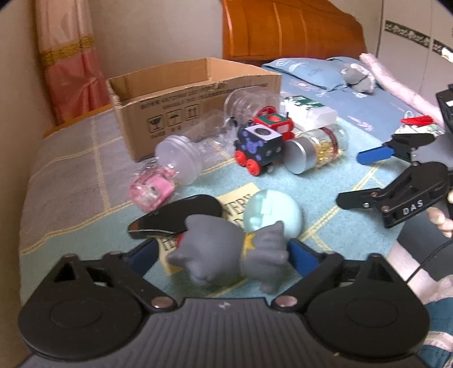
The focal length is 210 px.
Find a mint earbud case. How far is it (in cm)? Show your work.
Location: (273, 214)
Opposite edges: (244, 207), (303, 219)
Size in pixels = √((303 - 244)² + (219 - 207)²) = 60 px
Actual size ≈ 5.1 cm
Distance = focal length × actual size / size in pixels = 210 × 5.1 / 60 = 17.9 cm
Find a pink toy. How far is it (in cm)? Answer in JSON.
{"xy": [152, 189], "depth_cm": 18.2}
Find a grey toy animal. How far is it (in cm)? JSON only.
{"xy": [226, 251], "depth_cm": 11.9}
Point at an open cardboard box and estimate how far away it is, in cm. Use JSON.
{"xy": [192, 102], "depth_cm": 23.6}
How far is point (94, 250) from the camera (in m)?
0.16
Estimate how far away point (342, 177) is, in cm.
23.1
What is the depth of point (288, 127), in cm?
23.4
